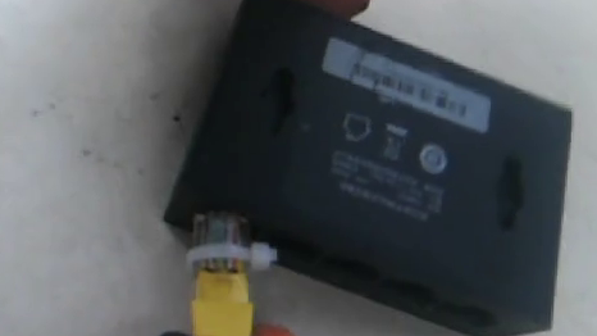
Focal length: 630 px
If you read the photo like a line of English text, does the black network box located at column 402, row 176 come before or after the middle?
after
If a crop mistakenly cut the part of the black network box located at column 402, row 176 out of the photo, which half was kept, right or left?
left
